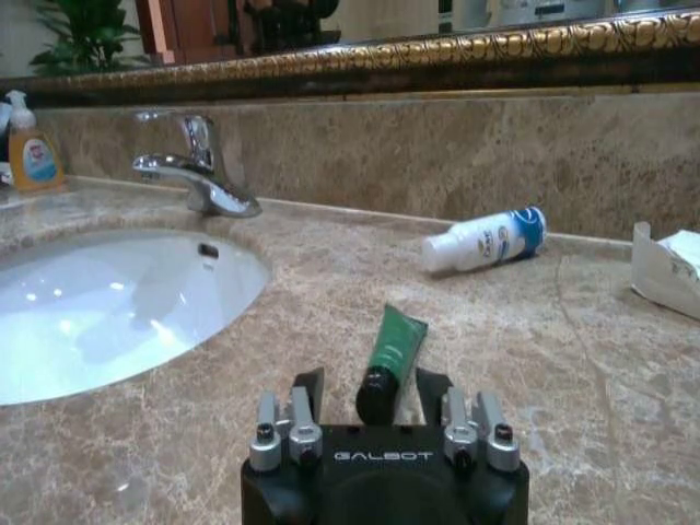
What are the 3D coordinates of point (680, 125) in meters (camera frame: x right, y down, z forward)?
(0.335, -0.111, 0.363)

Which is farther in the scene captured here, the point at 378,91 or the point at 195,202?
the point at 195,202

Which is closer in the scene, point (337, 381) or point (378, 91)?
point (337, 381)

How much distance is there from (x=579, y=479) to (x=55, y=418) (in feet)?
1.041

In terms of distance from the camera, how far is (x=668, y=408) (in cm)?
21.7

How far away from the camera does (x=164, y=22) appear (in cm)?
220.5

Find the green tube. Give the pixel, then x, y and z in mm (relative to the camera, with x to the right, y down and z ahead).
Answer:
[394,341], at (27, 37, 241)

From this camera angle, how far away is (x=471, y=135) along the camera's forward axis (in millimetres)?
455

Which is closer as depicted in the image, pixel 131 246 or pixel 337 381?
pixel 337 381

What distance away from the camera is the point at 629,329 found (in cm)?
28.2

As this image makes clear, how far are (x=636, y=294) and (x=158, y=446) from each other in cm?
39.4

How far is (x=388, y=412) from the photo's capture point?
20.4cm

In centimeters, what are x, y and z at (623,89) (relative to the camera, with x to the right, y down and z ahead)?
(28.8, -14.5, 37.8)

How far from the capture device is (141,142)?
0.766 m

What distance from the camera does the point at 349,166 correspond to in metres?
0.544

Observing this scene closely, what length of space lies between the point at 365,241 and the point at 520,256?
0.180 meters

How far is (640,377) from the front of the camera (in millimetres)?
239

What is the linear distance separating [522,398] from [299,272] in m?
0.245
